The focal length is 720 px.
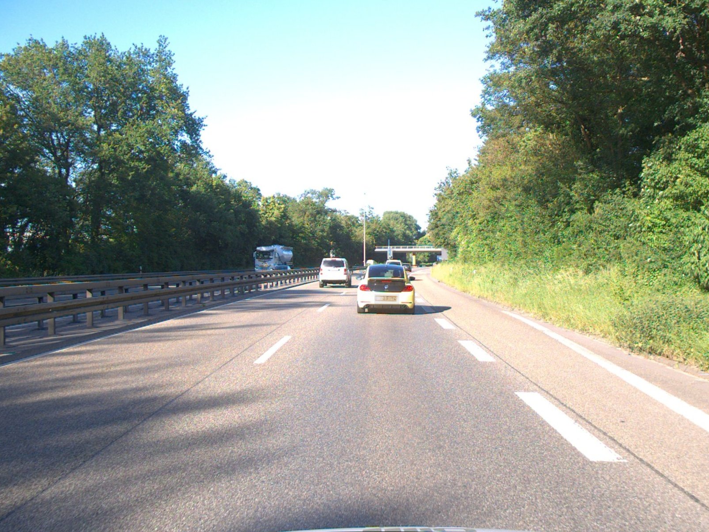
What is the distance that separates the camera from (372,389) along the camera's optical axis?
340 inches

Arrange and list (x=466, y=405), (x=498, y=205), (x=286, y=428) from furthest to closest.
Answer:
(x=498, y=205) → (x=466, y=405) → (x=286, y=428)

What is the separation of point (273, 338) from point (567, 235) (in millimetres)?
23414

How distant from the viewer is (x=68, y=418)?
7058 mm

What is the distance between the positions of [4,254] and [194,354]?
39.7 m

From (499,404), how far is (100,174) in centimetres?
5566

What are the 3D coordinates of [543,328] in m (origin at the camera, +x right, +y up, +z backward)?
(4.56, -1.45, -17.14)

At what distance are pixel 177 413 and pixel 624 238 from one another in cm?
2260

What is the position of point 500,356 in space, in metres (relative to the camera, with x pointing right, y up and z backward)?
(2.46, -1.44, -11.91)

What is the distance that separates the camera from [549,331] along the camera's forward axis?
53.4 feet

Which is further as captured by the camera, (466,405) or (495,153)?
(495,153)

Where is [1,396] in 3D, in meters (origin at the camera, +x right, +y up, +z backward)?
(-3.90, -1.38, -8.09)

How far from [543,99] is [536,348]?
16.9 m

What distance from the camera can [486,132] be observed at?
33829 mm

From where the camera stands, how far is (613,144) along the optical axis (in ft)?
91.7

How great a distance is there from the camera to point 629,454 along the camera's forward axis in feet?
19.0

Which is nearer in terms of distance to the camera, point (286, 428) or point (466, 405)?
point (286, 428)

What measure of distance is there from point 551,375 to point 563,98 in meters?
19.8

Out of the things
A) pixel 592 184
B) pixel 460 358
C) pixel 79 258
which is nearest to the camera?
pixel 460 358

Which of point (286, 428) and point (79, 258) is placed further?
point (79, 258)

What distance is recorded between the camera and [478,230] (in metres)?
56.7

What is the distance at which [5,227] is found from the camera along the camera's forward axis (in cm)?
4866

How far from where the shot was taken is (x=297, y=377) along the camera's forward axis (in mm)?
9594
